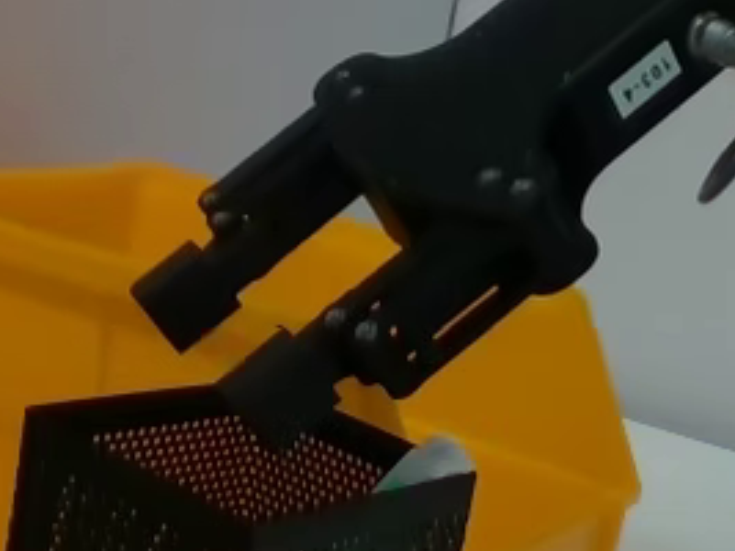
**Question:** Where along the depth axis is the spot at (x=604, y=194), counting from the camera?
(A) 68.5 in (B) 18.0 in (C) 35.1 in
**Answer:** (C)

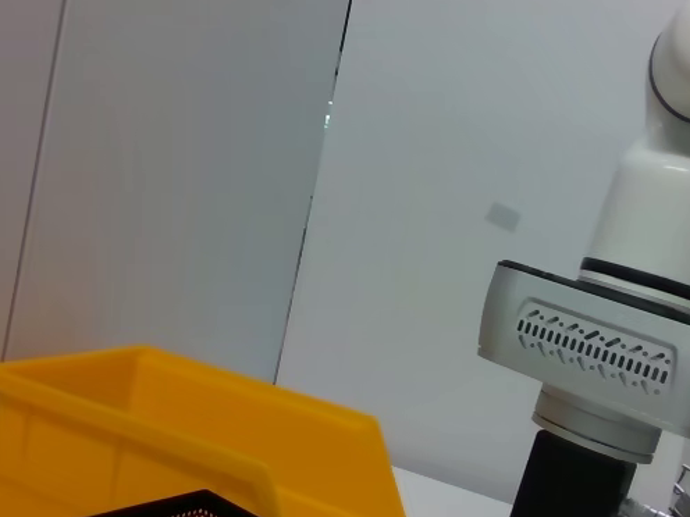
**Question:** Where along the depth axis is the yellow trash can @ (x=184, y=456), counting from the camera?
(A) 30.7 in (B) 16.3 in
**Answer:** (B)

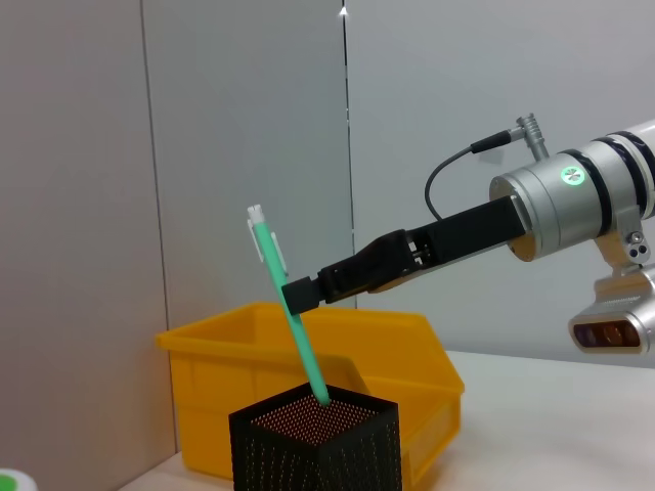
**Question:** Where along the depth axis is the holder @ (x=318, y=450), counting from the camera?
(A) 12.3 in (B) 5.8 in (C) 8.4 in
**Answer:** (A)

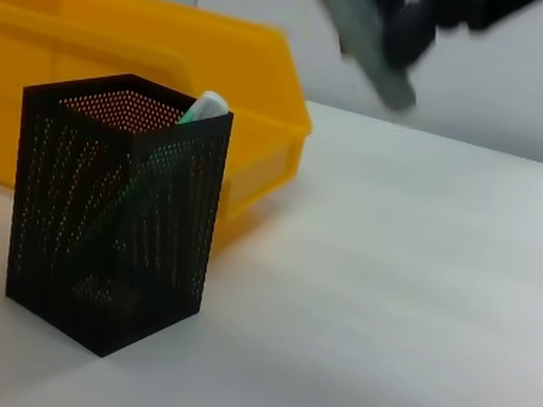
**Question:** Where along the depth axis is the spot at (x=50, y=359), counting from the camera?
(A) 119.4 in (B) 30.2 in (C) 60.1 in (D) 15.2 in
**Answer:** (D)

